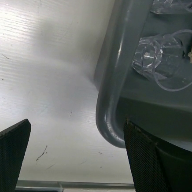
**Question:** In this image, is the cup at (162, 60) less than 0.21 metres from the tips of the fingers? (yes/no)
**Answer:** no

